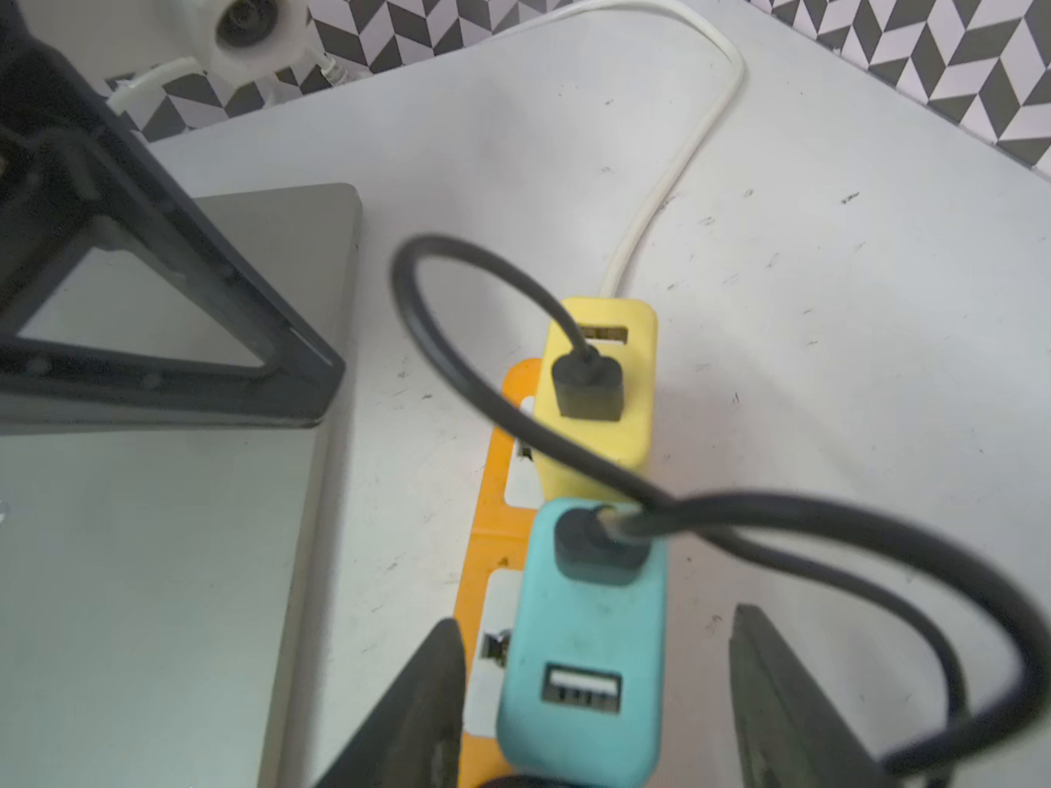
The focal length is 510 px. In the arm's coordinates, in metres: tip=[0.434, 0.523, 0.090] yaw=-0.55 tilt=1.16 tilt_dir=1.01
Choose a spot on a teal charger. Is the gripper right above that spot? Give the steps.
Teal charger: pixel (587, 645)
Going straight down, the gripper lands at: (585, 642)
Error right in the image: about -0.002 m
Error up in the image: about -0.003 m
Image right, in the arm's axes = (cos(yaw), sin(yaw)) = (cos(-0.55), sin(-0.55)) = (0.853, -0.523)
Image up, in the arm's axes = (-sin(yaw), cos(yaw)) = (0.523, 0.853)
Move = error right * image right + error up * image up = -0.002 * (0.853, -0.523) + (-0.003) * (0.523, 0.853) = (-0.003, -0.002) m
Target = tip + move = (0.434, 0.523) + (-0.003, -0.002) = (0.431, 0.521) m
Distance to move = sqrt((-0.003)^2 + (-0.002)^2) = 0.004 m
Lined up (within 0.02 m)? 0.004 < 0.02, so yes
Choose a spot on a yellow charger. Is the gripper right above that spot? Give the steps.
Yellow charger: pixel (617, 323)
Going straight down, the gripper lands at: (585, 642)
Error right in the image: about 0.008 m
Error up in the image: about 0.058 m
Image right, in the arm's axes = (cos(yaw), sin(yaw)) = (cos(-0.55), sin(-0.55)) = (0.853, -0.523)
Image up, in the arm's axes = (-sin(yaw), cos(yaw)) = (0.523, 0.853)
Move = error right * image right + error up * image up = 0.008 * (0.853, -0.523) + 0.058 * (0.523, 0.853) = (0.037, 0.045) m
Target = tip + move = (0.434, 0.523) + (0.037, 0.045) = (0.471, 0.568) m
Distance to move = sqrt(0.037^2 + 0.045^2) = 0.058 m
Lined up (within 0.02 m)? 0.058 >= 0.02, so no
